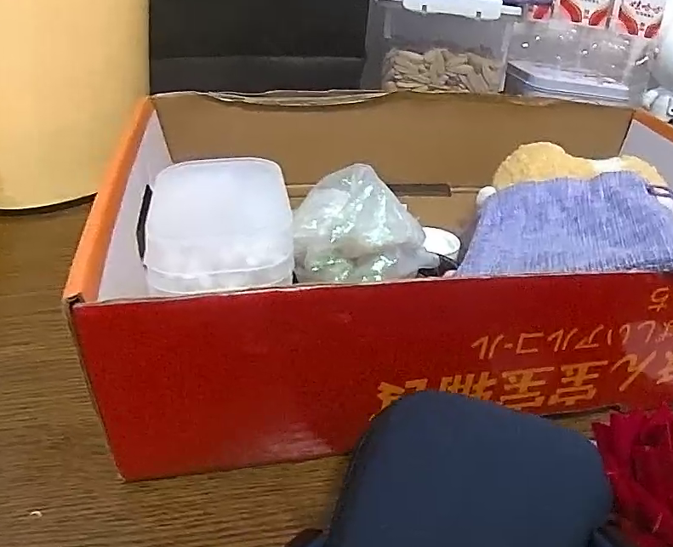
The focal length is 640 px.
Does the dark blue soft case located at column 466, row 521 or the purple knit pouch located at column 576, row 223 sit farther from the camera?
The purple knit pouch
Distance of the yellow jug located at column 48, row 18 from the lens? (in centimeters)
34.1 centimeters
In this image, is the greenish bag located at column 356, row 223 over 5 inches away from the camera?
Yep
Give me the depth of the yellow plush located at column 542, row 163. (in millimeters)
338 millimeters
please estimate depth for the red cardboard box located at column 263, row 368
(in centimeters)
18.2 centimeters
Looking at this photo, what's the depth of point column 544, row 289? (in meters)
0.185 meters
